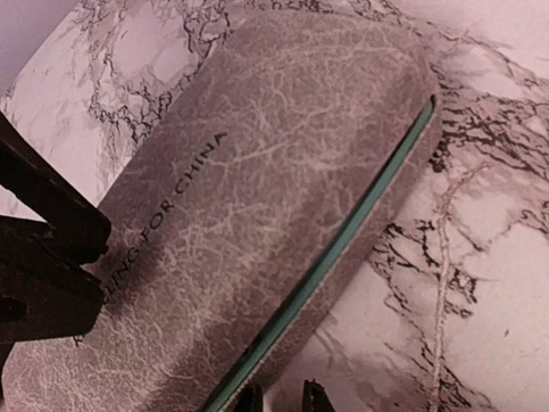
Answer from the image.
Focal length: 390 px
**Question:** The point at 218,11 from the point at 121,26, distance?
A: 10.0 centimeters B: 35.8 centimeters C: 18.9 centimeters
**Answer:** A

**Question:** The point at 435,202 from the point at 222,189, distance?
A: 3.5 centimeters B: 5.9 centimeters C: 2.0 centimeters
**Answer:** B

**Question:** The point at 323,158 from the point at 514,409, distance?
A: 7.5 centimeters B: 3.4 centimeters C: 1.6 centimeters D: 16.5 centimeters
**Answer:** A

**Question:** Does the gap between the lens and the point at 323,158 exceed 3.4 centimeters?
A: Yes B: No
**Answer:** A

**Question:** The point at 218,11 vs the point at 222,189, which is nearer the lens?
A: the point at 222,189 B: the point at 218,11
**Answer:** A

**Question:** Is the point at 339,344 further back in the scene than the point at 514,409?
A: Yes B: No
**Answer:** A

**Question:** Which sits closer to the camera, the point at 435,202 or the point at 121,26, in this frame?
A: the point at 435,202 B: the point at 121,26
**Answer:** A

